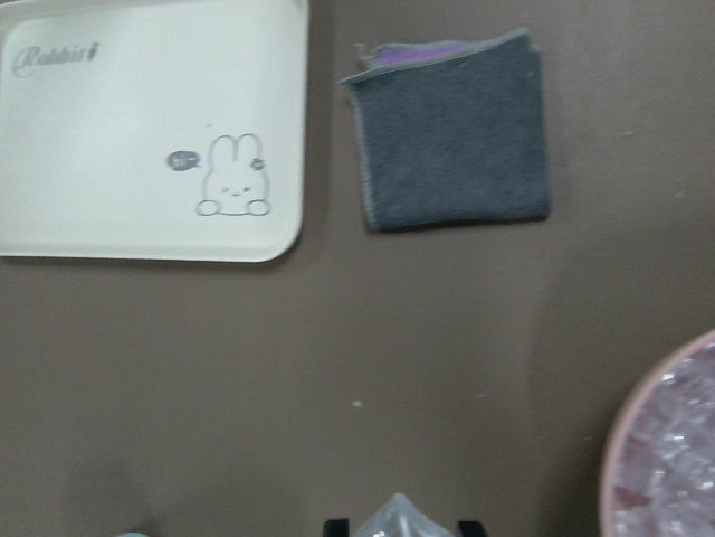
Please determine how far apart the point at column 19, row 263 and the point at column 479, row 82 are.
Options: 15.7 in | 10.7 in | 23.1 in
15.7 in
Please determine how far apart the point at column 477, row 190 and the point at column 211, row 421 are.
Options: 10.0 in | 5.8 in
10.0 in
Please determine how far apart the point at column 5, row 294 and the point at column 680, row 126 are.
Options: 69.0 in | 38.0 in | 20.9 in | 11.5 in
20.9 in
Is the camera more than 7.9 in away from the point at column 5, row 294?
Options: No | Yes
Yes
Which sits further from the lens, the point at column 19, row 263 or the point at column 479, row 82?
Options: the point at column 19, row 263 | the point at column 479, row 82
the point at column 19, row 263
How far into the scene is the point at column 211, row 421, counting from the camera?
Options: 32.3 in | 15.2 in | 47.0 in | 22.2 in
15.2 in
